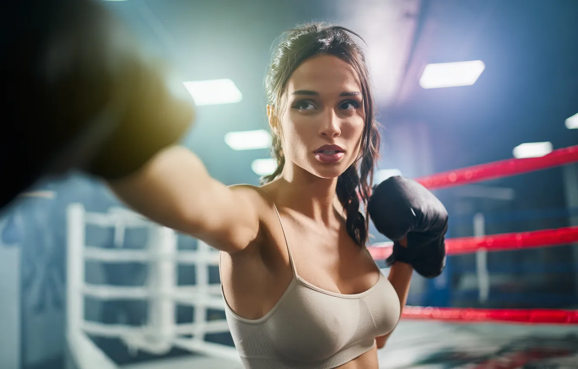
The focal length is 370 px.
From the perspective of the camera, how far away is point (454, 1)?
3.19m

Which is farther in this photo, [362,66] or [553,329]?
[553,329]

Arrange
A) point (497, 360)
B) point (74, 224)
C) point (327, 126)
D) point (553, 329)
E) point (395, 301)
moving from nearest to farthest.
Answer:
point (327, 126) < point (395, 301) < point (497, 360) < point (74, 224) < point (553, 329)

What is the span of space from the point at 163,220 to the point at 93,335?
404 centimetres

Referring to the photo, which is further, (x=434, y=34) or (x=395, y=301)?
(x=434, y=34)

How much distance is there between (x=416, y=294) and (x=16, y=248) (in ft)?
16.4

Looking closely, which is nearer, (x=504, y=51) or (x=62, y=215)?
(x=62, y=215)

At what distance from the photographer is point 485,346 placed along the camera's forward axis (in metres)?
2.40

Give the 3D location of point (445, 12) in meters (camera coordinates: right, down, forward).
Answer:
(1.43, -1.57, 3.34)

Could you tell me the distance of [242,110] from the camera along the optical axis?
5.73m

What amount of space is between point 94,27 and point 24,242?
3.16 m

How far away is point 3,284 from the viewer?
2.49 m

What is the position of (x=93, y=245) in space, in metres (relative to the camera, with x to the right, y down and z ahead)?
(-1.93, 0.60, 3.60)

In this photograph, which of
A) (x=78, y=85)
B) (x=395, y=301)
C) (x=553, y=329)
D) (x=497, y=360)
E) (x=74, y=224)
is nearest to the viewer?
(x=78, y=85)

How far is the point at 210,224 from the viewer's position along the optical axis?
435 mm

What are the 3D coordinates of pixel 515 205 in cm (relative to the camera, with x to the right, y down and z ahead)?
(375, 34, 605)

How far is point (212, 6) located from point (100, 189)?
85.2 inches

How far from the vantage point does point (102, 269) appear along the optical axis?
11.7ft

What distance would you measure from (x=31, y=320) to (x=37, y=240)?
0.59 metres

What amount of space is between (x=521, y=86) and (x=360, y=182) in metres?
4.81

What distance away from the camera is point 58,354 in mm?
2914

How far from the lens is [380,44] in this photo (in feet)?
12.6

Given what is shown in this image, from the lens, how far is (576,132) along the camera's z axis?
503 centimetres
